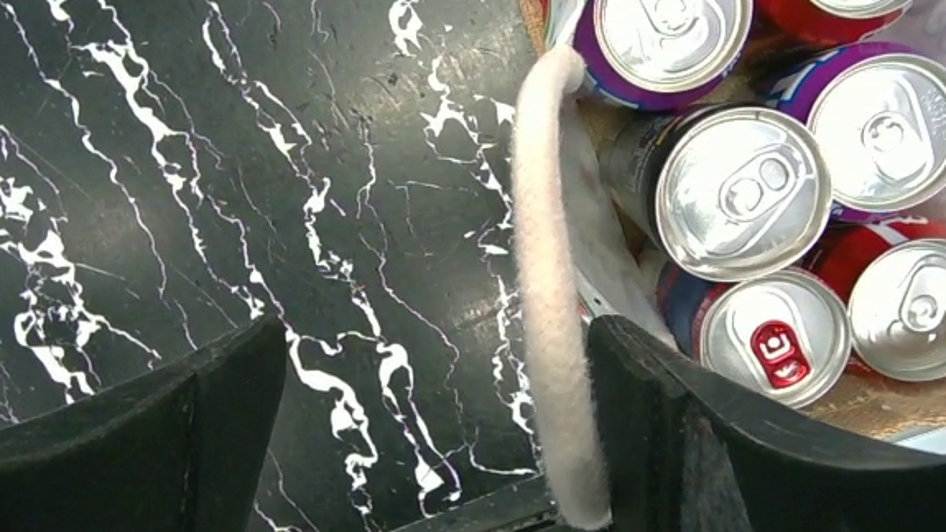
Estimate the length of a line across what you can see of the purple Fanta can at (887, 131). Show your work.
Real span ≈ 6.1 cm
Endpoints: (838, 48), (926, 198)
Span in pixels = √((926 − 838)² + (198 − 48)²) = 174 px
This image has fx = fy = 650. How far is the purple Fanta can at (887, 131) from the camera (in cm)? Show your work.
Depth = focal length × real span ÷ span in pixels = 650 × 6.1 ÷ 174 = 22.8 cm
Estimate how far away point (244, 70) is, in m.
0.347
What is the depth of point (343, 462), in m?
0.387
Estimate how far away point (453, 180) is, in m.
0.351
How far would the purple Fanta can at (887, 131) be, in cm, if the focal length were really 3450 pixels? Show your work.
Depth = focal length × real span ÷ span in pixels = 3450 × 6.1 ÷ 174 = 120.9 cm
